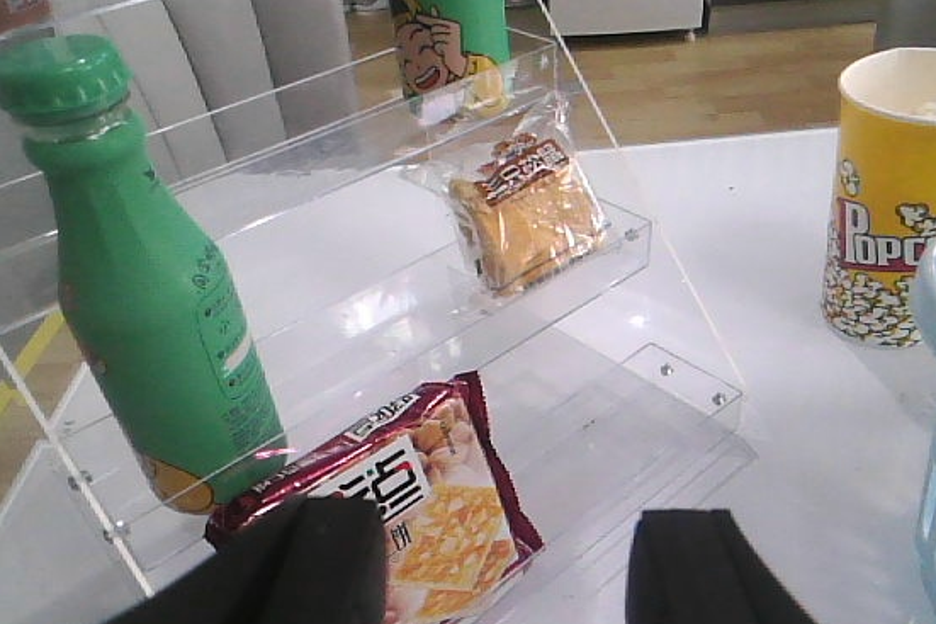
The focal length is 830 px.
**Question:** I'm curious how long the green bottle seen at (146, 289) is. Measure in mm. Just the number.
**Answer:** 194

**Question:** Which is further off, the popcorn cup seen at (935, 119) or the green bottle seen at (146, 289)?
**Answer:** popcorn cup

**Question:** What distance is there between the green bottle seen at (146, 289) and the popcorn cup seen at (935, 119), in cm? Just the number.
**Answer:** 42.8

